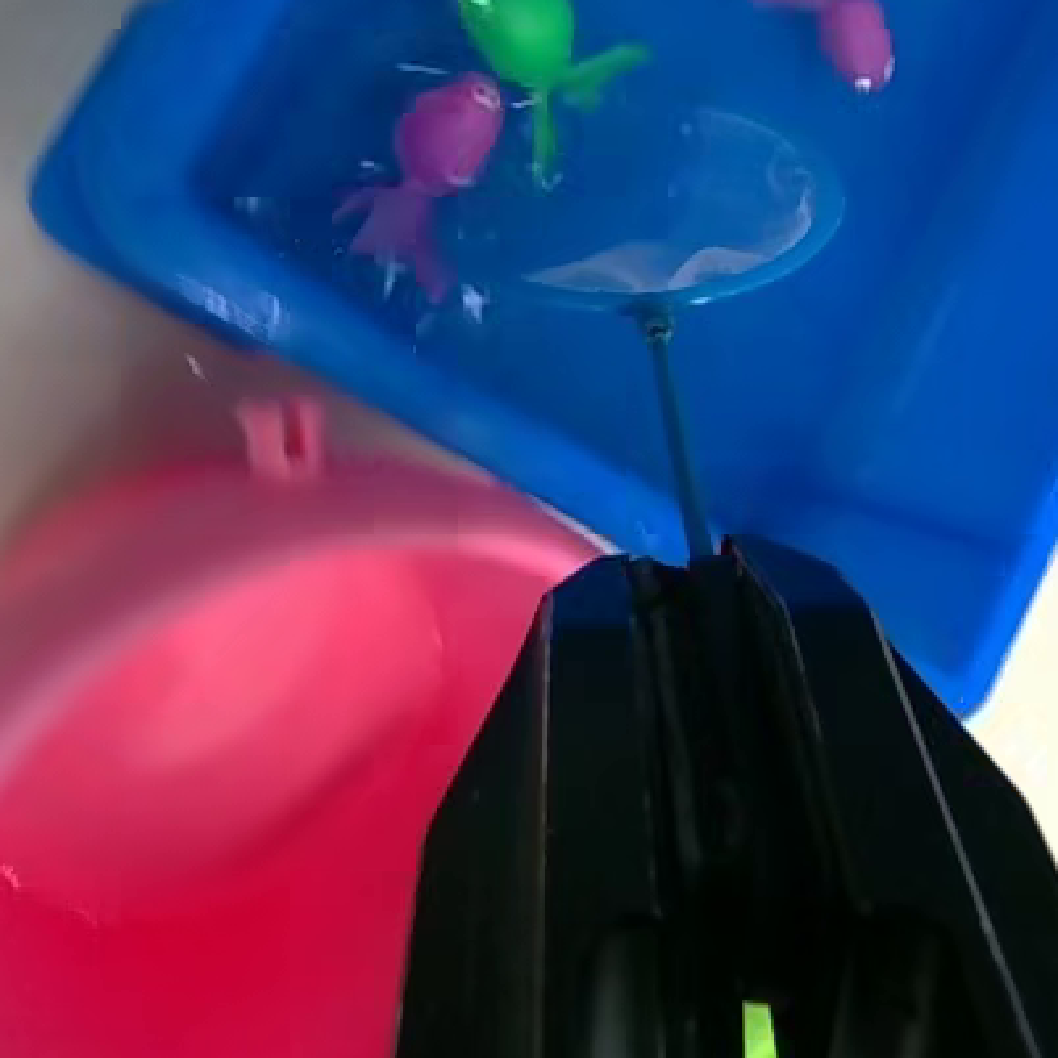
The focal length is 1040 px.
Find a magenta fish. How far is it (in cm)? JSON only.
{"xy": [446, 132], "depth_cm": 18.1}
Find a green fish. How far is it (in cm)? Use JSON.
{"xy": [525, 22], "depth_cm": 18.0}
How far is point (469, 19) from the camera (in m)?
0.181
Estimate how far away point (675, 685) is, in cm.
6.9
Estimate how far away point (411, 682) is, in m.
0.203
